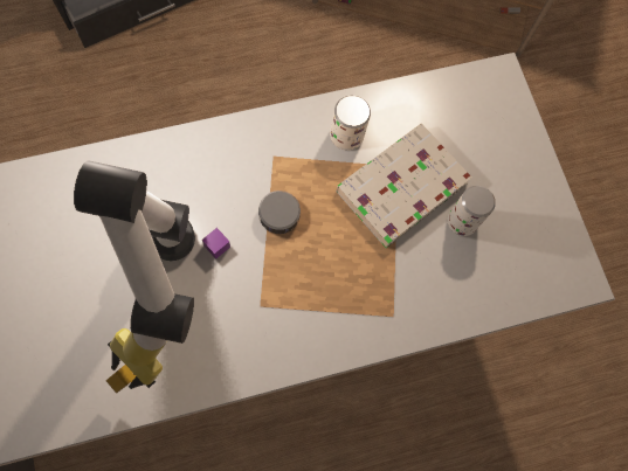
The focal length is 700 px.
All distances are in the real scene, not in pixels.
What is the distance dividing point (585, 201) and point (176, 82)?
1393 mm

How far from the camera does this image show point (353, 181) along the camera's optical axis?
4.747ft

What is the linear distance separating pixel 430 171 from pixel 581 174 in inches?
41.56

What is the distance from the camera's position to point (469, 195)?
1357 mm

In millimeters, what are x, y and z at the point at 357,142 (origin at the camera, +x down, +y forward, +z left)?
(-196, 1473, -91)

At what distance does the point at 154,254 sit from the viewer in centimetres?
98.4

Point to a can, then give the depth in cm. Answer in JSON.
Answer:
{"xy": [350, 122], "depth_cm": 140.5}

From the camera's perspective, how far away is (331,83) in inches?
92.76

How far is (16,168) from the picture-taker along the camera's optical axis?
1443 mm

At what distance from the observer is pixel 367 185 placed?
1446mm

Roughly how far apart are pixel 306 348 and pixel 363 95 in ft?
1.893

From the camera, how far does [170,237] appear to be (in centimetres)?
128.6

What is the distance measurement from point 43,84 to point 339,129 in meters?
1.298

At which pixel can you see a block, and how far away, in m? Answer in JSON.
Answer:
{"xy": [121, 379], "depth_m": 1.197}

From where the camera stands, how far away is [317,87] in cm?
234.8

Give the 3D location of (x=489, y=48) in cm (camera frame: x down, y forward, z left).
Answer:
(-64.6, 244.1, -60.6)

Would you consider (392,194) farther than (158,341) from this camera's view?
Yes

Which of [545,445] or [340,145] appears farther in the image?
[545,445]
